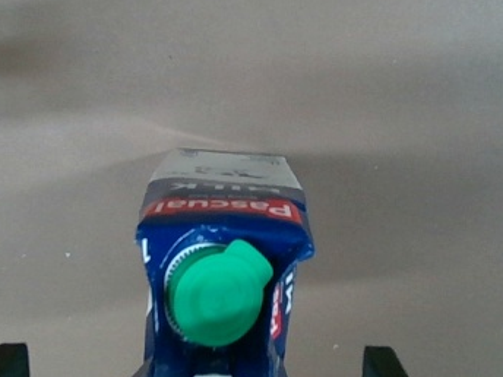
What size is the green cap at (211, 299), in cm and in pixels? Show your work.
Actual span ≈ 3.5 cm
Endpoints: (180, 331), (258, 252)
Span in the image = √((258 − 180)² + (331 − 252)²) = 111 px
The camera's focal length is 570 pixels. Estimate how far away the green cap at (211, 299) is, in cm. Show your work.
Depth = focal length × actual span / span in the image = 570 × 3.5 / 111 = 18.0 cm
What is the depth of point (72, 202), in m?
0.378
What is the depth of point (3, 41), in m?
0.360
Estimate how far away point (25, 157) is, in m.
0.373
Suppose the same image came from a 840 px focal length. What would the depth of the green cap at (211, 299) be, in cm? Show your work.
Depth = focal length × actual span / span in the image = 840 × 3.5 / 111 = 26.5 cm
